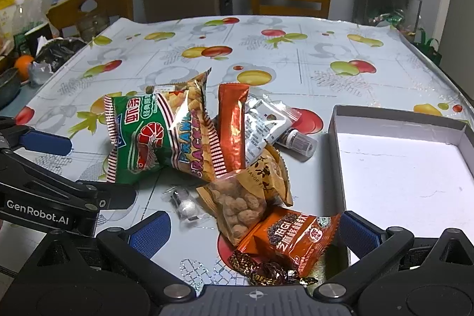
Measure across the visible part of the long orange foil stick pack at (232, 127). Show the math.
Actual size ≈ 2.6 cm
Edges: (218, 127), (244, 127)
Size in the image = 244 - 218 = 26 px
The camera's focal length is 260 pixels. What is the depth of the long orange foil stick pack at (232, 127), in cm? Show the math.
Distance = focal length · actual size / size in the image = 260 · 2.6 / 26 = 26.0 cm
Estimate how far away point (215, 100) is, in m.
0.365
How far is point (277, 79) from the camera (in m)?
0.407
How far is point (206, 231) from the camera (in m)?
0.217
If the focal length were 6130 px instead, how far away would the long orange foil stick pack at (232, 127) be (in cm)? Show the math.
Distance = focal length · actual size / size in the image = 6130 · 2.6 / 26 = 613.0 cm
